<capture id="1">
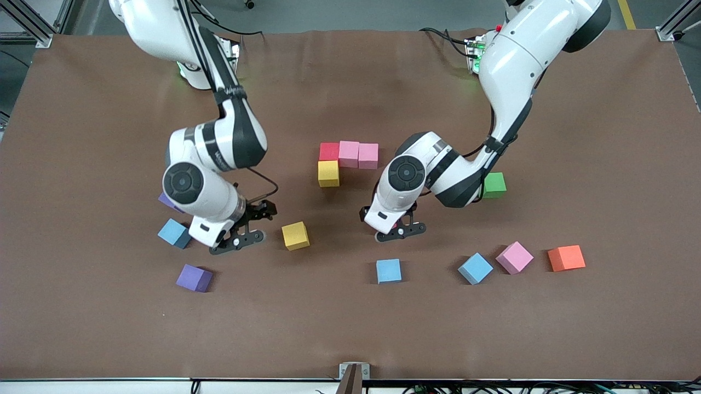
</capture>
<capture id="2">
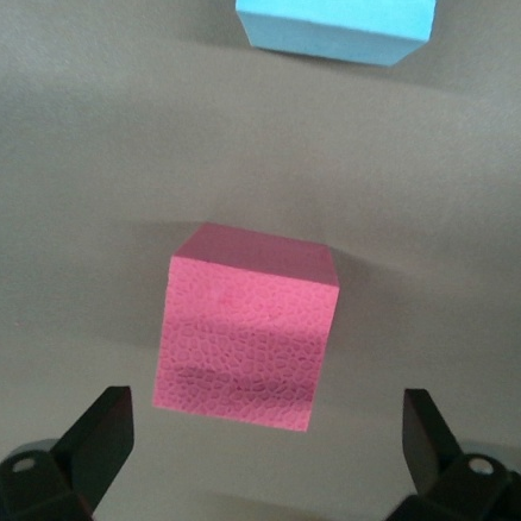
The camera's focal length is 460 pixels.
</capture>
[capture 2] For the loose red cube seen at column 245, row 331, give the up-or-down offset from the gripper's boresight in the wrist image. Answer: Up by 30 mm
